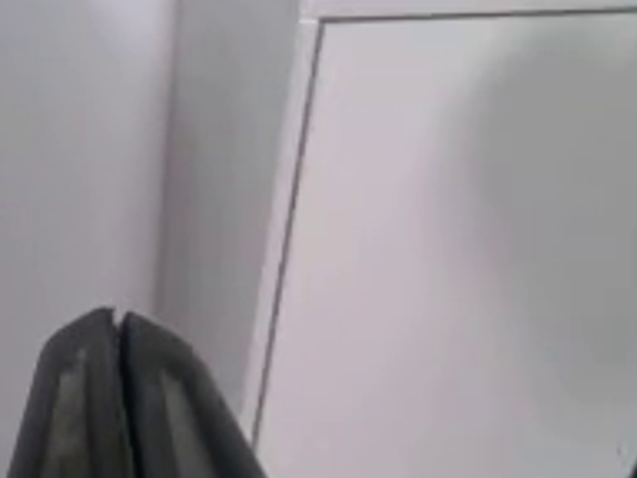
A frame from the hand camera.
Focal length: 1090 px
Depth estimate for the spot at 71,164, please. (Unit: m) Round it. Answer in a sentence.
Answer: The spot at 71,164 is at a depth of 0.82 m.
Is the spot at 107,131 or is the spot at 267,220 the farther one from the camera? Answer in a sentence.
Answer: In this photo, of the spot at 107,131 and the spot at 267,220, the more distant one is the spot at 107,131.
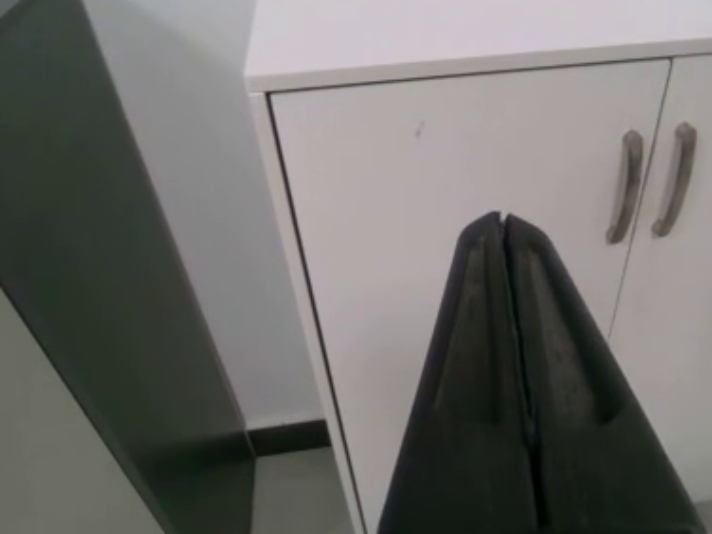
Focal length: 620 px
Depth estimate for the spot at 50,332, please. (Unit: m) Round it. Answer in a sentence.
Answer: The spot at 50,332 is at a depth of 0.48 m.
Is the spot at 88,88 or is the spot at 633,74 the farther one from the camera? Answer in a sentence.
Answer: In this photo, of the spot at 88,88 and the spot at 633,74, the more distant one is the spot at 88,88.
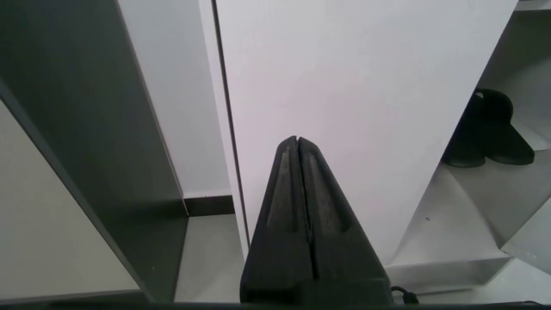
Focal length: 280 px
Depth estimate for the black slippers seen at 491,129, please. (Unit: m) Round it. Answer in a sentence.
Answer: The black slippers seen at 491,129 is at a depth of 0.42 m.
